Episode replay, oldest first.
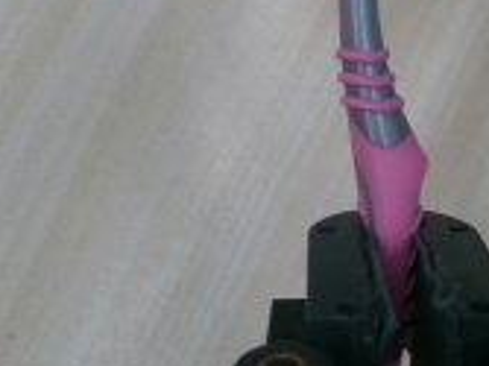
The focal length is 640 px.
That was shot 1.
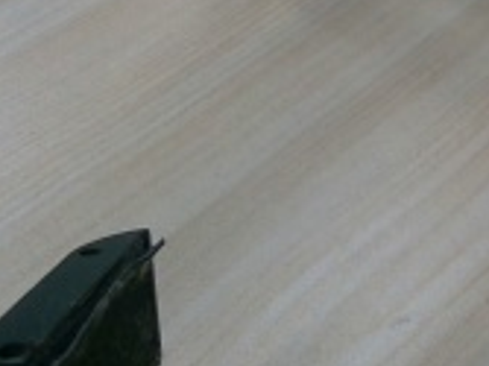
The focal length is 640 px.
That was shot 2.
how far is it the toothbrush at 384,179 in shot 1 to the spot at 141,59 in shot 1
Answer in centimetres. The straight-line distance between the toothbrush at 384,179 in shot 1 and the spot at 141,59 in shot 1 is 9.6 cm.
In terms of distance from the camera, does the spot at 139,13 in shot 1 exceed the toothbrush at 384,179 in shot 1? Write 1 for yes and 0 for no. 1
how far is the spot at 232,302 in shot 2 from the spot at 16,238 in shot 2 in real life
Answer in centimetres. A straight line from the spot at 16,238 in shot 2 to the spot at 232,302 in shot 2 would be 5.4 cm long.
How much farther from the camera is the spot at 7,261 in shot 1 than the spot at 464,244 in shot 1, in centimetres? From the viewpoint, the spot at 7,261 in shot 1 is farther than the spot at 464,244 in shot 1 by approximately 8.3 cm.
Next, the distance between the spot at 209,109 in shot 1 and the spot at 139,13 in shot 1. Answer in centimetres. The distance from the spot at 209,109 in shot 1 to the spot at 139,13 in shot 1 is 3.4 cm.
